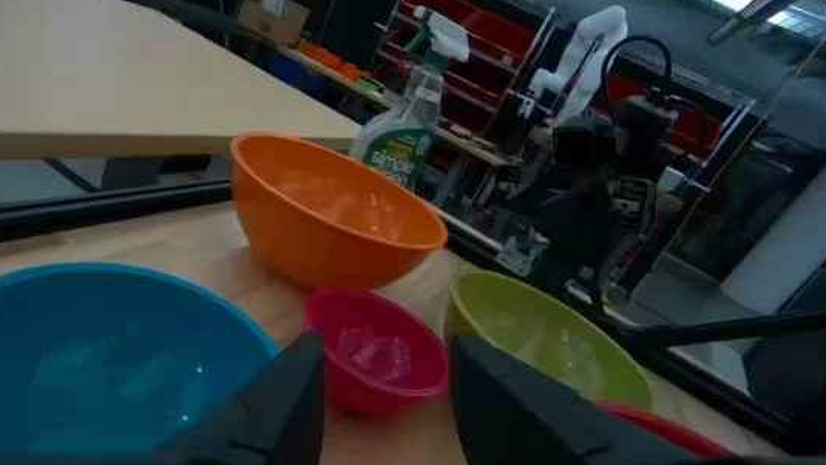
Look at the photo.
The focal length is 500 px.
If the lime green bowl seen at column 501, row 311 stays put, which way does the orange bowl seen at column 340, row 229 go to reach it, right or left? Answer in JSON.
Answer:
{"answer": "right"}
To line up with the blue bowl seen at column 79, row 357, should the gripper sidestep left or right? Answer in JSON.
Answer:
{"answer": "left"}
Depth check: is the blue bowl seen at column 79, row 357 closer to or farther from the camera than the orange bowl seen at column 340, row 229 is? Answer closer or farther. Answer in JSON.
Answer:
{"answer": "closer"}
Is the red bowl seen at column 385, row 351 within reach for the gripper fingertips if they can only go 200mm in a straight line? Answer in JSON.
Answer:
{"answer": false}
